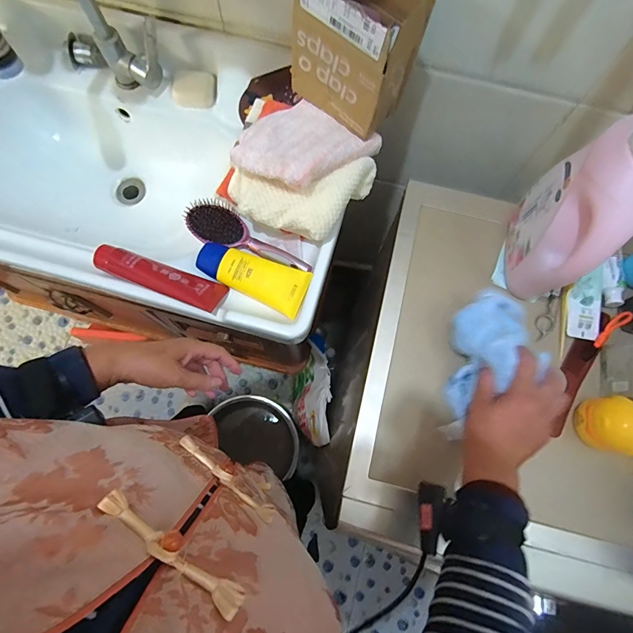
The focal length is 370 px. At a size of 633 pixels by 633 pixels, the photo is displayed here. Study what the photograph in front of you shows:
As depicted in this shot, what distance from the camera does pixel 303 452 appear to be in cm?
126.1

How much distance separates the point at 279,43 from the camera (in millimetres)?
624

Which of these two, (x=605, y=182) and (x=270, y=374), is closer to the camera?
(x=605, y=182)

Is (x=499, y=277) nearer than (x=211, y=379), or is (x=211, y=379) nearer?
(x=211, y=379)

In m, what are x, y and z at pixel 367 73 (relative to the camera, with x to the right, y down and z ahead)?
(0.067, -0.319, 0.487)

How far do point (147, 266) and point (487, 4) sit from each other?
601 millimetres

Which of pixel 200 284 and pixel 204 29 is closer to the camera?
pixel 200 284

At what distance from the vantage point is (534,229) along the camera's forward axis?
49.1 cm

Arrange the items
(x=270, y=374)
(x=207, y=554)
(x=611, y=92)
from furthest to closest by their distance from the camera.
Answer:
(x=270, y=374)
(x=611, y=92)
(x=207, y=554)

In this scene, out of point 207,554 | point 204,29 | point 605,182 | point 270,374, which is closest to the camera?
point 207,554

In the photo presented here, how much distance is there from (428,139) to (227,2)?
1.420 feet

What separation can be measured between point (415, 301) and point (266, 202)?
26.1 centimetres

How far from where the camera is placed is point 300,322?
53.3cm

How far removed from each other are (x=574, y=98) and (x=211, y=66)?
2.021ft

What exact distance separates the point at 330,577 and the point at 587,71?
4.529ft

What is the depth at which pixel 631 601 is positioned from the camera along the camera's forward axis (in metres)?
0.464

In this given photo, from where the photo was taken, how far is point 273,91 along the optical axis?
0.665 metres

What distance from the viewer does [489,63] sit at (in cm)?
57.3

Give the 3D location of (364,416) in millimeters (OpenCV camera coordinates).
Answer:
(65, 135, 503)

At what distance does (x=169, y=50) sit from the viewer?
0.656 meters

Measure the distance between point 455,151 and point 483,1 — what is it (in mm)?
279

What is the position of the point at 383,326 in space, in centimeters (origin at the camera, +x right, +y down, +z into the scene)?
(9.7, 1.4, 53.6)

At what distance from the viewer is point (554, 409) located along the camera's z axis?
0.417m
